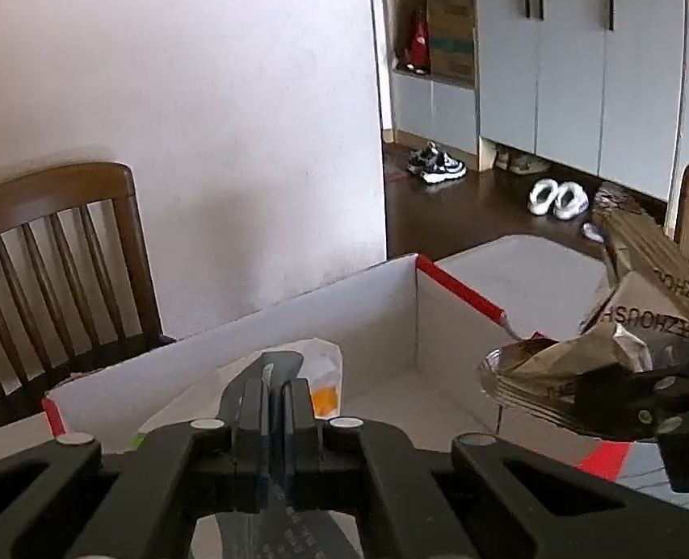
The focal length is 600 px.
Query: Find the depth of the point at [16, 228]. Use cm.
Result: 91.9 centimeters
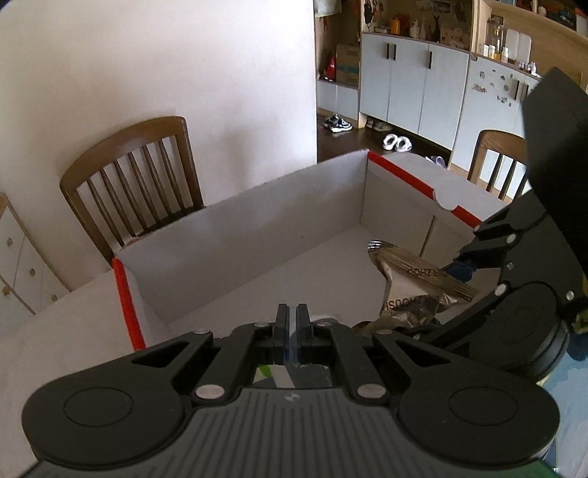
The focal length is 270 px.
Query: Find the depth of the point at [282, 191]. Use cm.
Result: 24.9 centimeters
